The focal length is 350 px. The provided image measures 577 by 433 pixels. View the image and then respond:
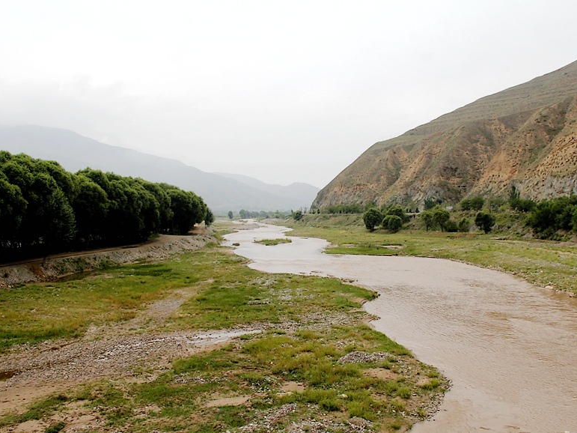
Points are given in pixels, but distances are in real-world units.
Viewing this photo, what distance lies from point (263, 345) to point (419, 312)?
1313 cm

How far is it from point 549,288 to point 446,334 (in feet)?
62.4

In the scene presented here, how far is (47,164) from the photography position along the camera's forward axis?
39659 millimetres

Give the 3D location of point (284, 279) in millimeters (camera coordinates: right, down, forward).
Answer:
(-496, 6685, 37087)

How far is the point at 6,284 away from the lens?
29.2 m

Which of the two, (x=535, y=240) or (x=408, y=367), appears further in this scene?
(x=535, y=240)

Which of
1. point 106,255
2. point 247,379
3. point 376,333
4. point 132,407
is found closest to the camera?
point 132,407

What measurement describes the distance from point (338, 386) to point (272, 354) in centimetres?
397

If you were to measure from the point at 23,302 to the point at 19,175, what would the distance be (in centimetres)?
1496

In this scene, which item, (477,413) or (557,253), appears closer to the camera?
(477,413)

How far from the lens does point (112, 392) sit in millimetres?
12438

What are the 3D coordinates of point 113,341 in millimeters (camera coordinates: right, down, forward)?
(-9324, 6680, 18540)

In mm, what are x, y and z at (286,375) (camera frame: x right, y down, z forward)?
(-99, 6394, 14137)

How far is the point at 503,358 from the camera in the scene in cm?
1657

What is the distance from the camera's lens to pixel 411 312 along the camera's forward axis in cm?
2532

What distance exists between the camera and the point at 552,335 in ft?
64.9

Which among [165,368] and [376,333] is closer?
[165,368]

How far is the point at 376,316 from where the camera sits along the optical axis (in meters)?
23.9

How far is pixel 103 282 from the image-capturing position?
33.4 m

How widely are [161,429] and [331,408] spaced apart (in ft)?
17.3

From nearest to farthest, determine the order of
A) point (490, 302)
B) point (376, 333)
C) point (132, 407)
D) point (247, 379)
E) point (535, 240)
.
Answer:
point (132, 407), point (247, 379), point (376, 333), point (490, 302), point (535, 240)

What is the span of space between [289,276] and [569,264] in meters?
30.5

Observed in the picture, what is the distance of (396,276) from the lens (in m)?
40.8
